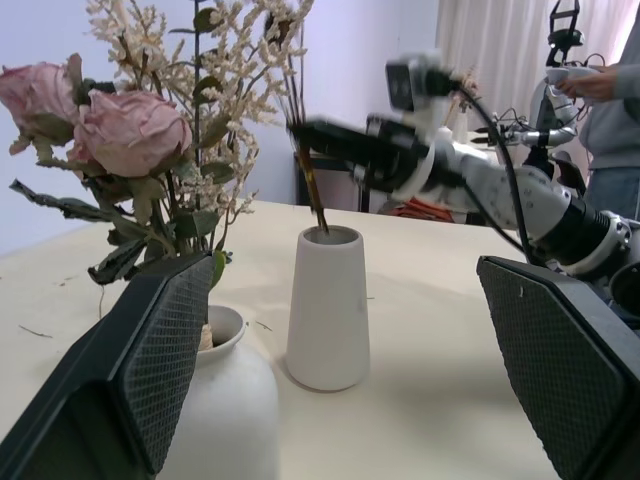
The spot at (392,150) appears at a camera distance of 31.7 cm.
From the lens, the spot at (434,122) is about 33.0 cm away.
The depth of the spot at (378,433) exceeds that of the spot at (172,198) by 11.7 cm.
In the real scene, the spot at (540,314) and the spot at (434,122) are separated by 28.5 cm, point to point.
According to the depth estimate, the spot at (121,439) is 6.2 cm from the camera.
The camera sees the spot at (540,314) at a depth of 7.5 cm.
